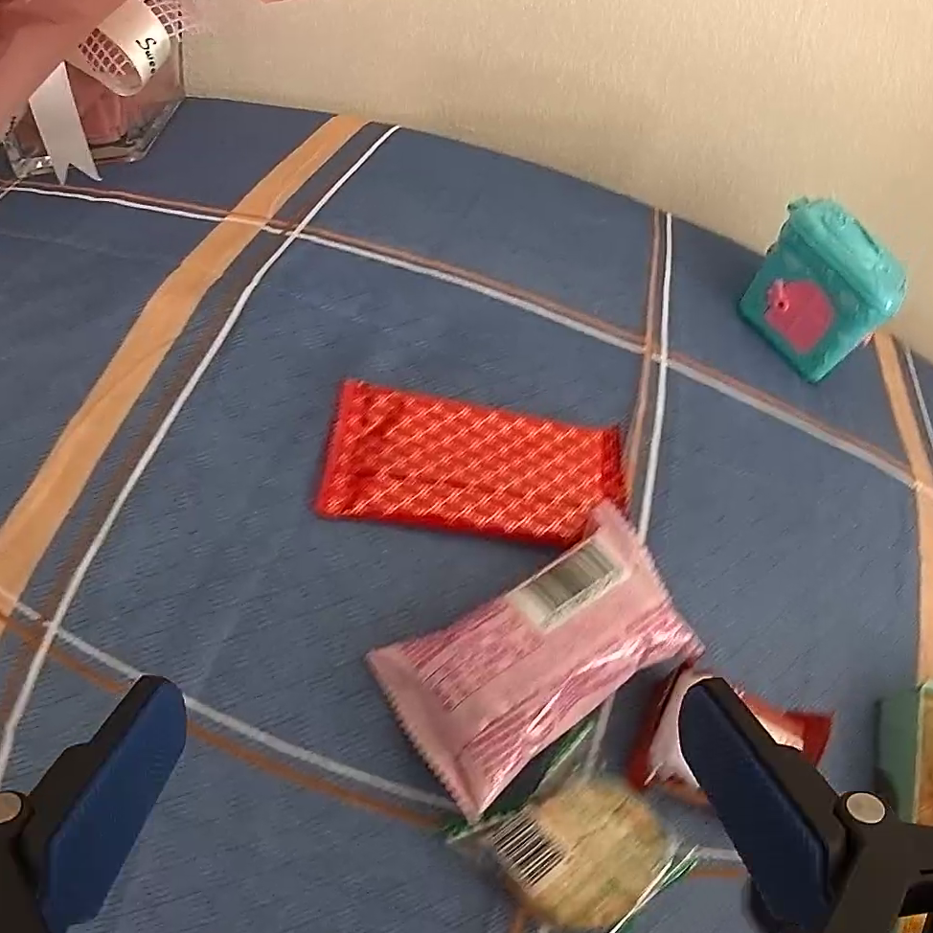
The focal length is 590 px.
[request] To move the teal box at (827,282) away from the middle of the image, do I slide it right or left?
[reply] right
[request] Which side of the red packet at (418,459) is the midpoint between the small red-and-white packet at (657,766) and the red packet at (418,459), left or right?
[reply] right
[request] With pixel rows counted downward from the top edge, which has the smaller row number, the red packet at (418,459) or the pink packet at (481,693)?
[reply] the red packet
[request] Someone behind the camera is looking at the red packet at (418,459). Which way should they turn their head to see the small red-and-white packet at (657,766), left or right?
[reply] right
